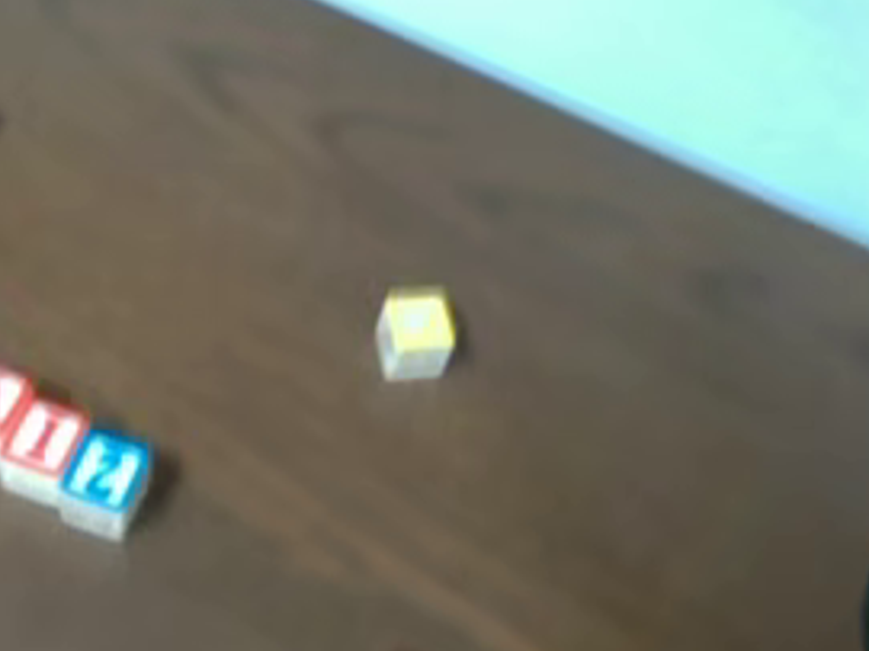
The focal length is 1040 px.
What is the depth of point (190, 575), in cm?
44.4
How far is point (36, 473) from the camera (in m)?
0.43
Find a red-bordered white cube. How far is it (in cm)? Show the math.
Pixel: (43, 440)
Opposite edges: (20, 495), (57, 406)
Size in pixels = √((57 - 20)² + (495 - 406)²) = 96 px
Real size ≈ 4.1 cm
Distance = focal length × real size / size in pixels = 1040 × 4.1 / 96 = 44.4 cm
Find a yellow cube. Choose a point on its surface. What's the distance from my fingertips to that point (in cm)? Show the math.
Where the fingertips would meet: pixel (340, 615), depth ≈ 9.5 cm
Yellow cube: pixel (412, 335), depth ≈ 50.7 cm
Forward = object depth - fingertip depth = 50.7 - 9.5 = 41.2 cm
Right of the fingertips ≈ 3.4 cm
Down from the fingertips ≈ 1.5 cm
Total distance = √(forward² + right² + down²) = √(41.2² + 3.4² + 1.5²) = 41.4 cm
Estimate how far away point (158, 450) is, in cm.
47.8
